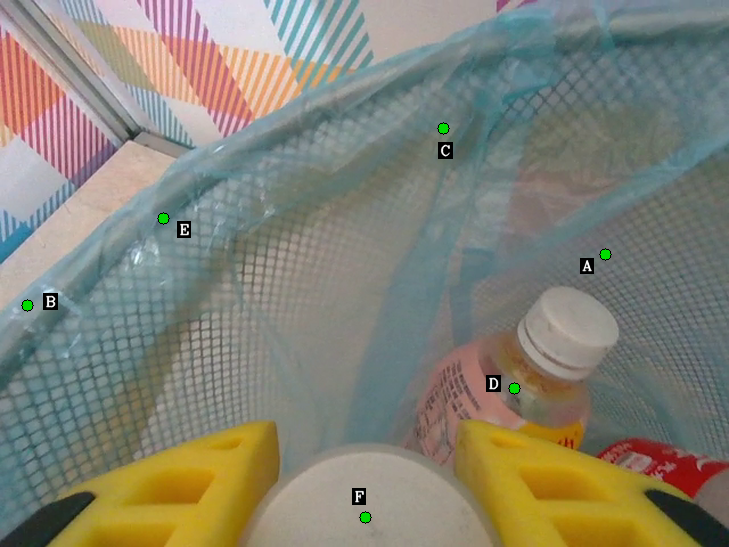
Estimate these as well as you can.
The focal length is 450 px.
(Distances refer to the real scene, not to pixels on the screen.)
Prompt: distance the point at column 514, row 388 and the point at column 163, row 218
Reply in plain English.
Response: Just about 0.138 metres.

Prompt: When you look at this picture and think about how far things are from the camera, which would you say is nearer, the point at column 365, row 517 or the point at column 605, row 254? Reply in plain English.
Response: The point at column 365, row 517, it seems.

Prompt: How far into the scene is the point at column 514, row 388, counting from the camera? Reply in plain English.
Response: Looks like 0.172 metres.

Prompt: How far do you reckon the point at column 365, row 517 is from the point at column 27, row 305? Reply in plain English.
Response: 0.084 metres or so.

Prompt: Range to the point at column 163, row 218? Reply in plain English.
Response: Looks like 0.106 metres.

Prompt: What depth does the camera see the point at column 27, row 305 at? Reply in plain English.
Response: Maybe 0.096 metres.

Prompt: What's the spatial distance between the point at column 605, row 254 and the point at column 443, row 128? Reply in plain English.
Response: That's roughly 0.069 metres.

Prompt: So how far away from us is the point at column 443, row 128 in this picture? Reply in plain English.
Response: Looks like 0.116 metres.

